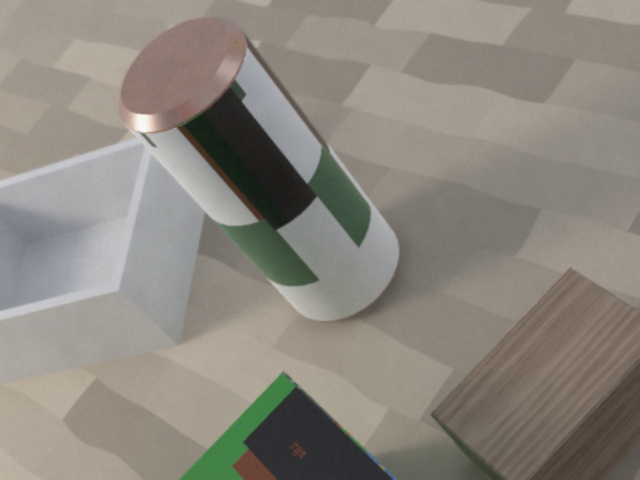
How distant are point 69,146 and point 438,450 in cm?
32.9

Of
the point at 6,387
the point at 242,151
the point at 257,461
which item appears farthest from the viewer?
the point at 6,387

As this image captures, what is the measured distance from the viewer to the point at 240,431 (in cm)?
37.4

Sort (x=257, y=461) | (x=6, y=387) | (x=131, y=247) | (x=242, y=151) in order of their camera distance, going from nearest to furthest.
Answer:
(x=257, y=461) < (x=242, y=151) < (x=131, y=247) < (x=6, y=387)

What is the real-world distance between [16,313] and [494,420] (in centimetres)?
23.7

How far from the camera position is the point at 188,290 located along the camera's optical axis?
52.8cm

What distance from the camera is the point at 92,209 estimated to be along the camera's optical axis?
1.900ft

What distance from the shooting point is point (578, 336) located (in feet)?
1.218

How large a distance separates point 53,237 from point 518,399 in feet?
1.035

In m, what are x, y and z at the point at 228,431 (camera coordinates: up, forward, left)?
(-0.064, 0.377, 0.030)

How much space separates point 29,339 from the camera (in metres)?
0.519

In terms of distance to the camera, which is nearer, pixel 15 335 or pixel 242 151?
pixel 242 151

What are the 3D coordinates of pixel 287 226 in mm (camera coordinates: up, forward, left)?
(5, 423, 12)

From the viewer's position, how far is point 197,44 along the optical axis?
0.396 m

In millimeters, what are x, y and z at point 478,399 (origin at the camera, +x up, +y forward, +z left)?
(-53, 376, -53)

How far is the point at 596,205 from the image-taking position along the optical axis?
444 millimetres

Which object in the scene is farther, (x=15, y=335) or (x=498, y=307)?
(x=15, y=335)

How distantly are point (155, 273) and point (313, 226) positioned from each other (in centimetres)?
10.8

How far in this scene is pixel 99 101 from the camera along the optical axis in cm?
66.4

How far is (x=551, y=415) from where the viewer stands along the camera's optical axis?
0.359m

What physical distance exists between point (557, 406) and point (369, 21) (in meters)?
0.282

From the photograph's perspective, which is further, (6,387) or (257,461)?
(6,387)

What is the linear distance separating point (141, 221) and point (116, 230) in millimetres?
76
